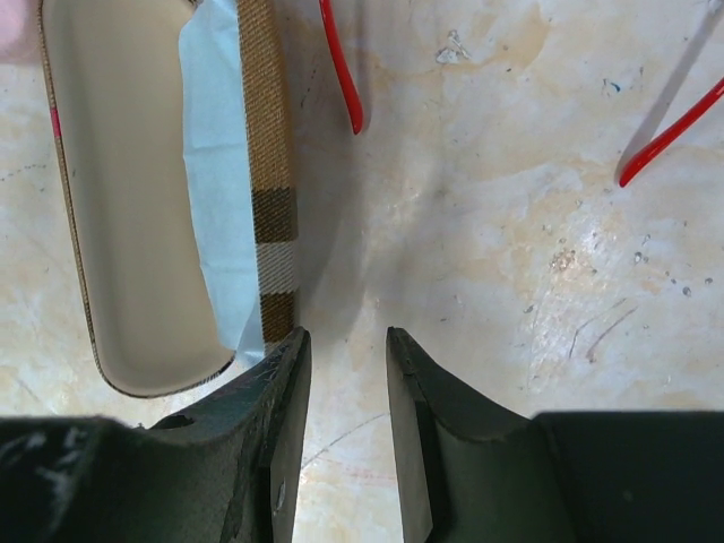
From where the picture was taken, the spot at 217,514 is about 0.057 m away.
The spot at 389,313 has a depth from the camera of 0.189 m.
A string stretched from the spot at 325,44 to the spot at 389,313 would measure 0.111 m.
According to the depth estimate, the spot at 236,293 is 0.184 m from the camera.
